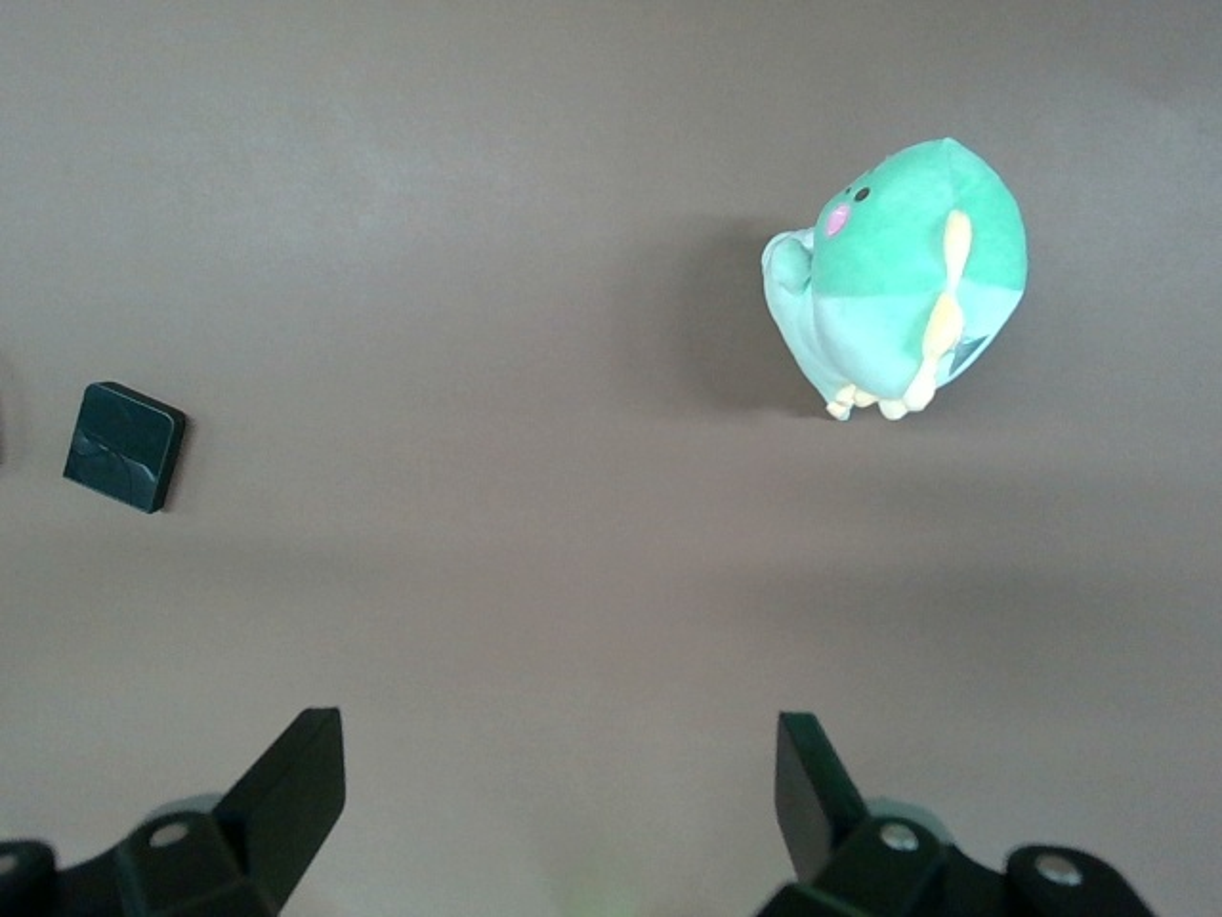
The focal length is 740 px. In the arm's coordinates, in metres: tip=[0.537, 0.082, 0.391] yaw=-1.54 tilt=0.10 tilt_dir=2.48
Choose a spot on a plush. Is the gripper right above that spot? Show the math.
Plush: pixel (888, 297)
Where the gripper would land: (628, 440)
Error right in the image ≈ 0.133 m
Error up in the image ≈ 0.099 m
Image right, in the arm's axes = (cos(yaw), sin(yaw)) = (cos(-1.54), sin(-1.54)) = (0.031, -1.000)
Image up, in the arm's axes = (-sin(yaw), cos(yaw)) = (1.000, 0.031)
Move = error right × image right + error up × image up = 0.133 × (0.031, -1.000) + 0.099 × (1.000, 0.031) = (0.103, -0.130) m
New position = tip + move = (0.537, 0.082) + (0.103, -0.130) = (0.640, -0.048) m
Length of the move = √(0.103² + (-0.130)²) = 0.166 m
Lined up (within 0.02 m)? 0.166 ≥ 0.02, so no
